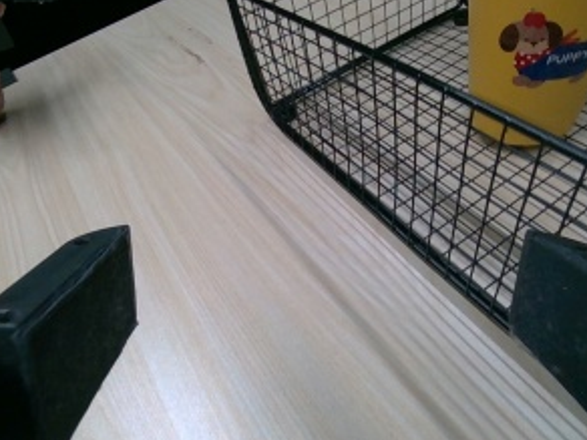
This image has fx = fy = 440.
### Compare the depth of pixel (x=51, y=183) and pixel (x=294, y=378); which is closer to the camera?
pixel (x=294, y=378)

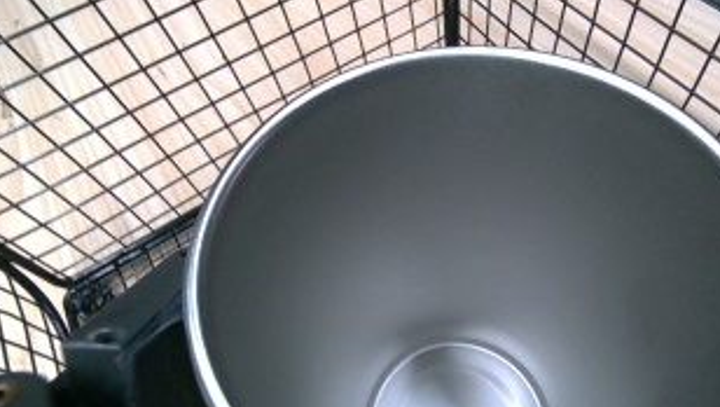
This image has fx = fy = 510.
### Compare the depth of pixel (x=45, y=363) and pixel (x=97, y=104); which is closer to the camera?
pixel (x=45, y=363)

